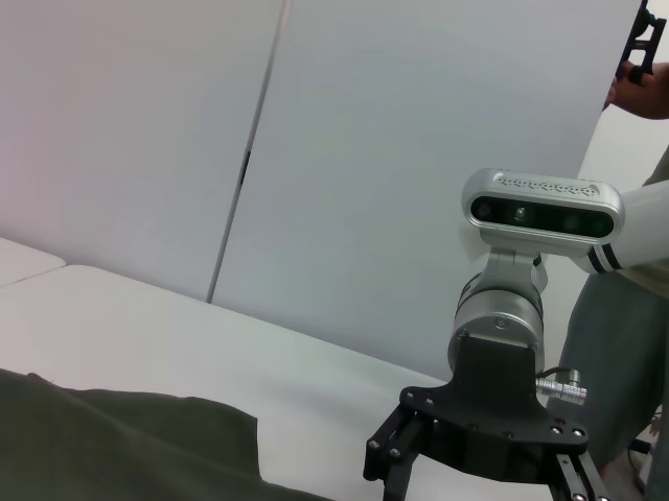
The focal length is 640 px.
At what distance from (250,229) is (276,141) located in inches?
4.51

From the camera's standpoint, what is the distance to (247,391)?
23.53 inches

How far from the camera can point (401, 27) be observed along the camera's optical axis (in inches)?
29.19

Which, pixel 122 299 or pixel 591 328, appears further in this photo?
pixel 591 328

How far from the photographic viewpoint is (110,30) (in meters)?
0.773

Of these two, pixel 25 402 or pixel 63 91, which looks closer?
pixel 25 402

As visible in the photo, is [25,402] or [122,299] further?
[122,299]

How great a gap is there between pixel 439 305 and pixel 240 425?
1.195 ft

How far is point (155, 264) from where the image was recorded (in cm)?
82.2

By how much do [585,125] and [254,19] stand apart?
40.6 cm

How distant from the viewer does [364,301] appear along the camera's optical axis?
2.638 feet

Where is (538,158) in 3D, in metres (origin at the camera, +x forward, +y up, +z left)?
(0.757, 0.114, -0.250)

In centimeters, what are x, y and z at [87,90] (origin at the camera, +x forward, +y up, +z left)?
(79.0, 20.3, 29.5)

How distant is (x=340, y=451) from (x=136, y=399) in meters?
0.174

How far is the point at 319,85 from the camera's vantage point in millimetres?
762

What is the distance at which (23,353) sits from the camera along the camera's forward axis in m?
0.548

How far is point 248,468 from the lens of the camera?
0.462 metres

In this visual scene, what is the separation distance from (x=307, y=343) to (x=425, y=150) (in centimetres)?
27.4

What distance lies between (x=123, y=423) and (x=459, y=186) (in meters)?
0.475

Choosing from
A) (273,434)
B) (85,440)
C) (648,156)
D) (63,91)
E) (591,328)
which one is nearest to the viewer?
(85,440)

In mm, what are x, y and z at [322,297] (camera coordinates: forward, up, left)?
(808, -55, 6)

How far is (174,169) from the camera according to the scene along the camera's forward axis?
797 millimetres

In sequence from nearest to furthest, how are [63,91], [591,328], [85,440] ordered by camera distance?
[85,440] → [63,91] → [591,328]
